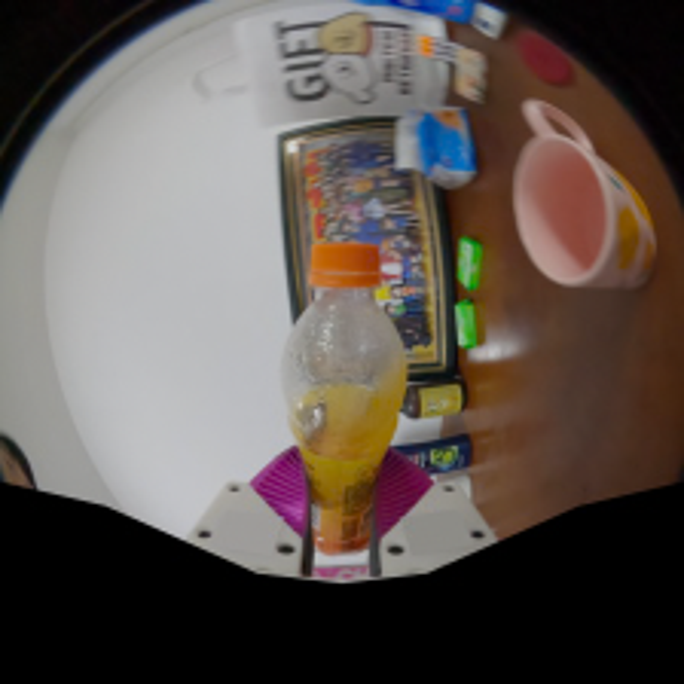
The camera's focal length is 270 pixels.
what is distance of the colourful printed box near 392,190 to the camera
approximately 0.494 m
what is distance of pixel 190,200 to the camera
approximately 0.583 m
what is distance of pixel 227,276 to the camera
approximately 0.628 m
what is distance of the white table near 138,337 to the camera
approximately 0.675 m
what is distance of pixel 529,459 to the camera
approximately 0.264 m
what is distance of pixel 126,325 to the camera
approximately 0.669 m
